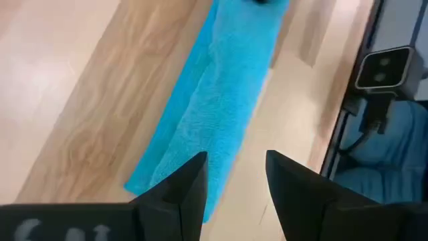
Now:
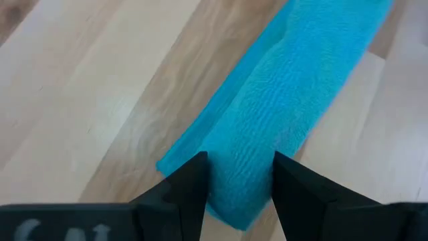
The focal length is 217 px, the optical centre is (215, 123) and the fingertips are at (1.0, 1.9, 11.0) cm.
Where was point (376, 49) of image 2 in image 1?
[271, 64]
